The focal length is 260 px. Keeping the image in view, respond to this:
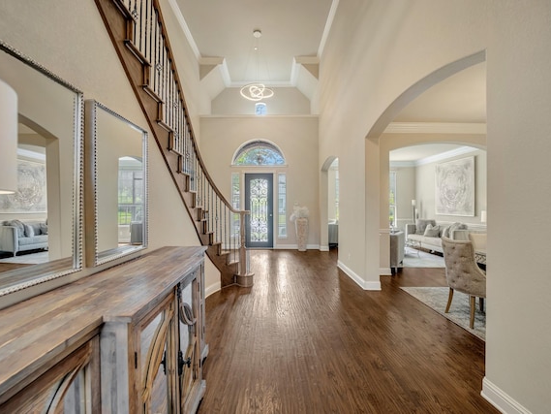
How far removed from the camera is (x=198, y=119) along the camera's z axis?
7535mm

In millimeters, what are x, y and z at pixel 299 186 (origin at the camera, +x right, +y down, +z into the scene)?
(725, -618, 7916)

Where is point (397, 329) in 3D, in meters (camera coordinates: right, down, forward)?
(1.29, 1.29, 2.80)

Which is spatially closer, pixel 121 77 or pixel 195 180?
pixel 121 77

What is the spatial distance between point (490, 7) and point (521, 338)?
2081 mm

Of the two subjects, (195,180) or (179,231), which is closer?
(179,231)

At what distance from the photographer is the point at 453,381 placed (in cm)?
198

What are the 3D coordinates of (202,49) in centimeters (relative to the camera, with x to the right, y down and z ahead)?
(-198, -426, 704)

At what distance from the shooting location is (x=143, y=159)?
2.08m

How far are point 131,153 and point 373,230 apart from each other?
3318 millimetres

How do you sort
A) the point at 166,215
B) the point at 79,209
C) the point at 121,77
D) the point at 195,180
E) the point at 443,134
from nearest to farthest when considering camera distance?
the point at 79,209 < the point at 121,77 < the point at 166,215 < the point at 195,180 < the point at 443,134

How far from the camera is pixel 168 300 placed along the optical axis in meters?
1.28

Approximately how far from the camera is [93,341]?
84 centimetres

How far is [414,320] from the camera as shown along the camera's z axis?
3.01 metres

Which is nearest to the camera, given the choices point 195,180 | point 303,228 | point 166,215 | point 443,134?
point 166,215

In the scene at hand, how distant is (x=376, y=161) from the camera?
12.9ft

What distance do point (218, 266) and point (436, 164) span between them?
319 inches

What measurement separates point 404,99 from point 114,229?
3082 mm

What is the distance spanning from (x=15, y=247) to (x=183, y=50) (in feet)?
21.3

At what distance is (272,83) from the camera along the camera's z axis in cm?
845

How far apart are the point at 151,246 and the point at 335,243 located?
6938 mm

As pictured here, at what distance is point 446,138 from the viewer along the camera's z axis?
16.7 ft
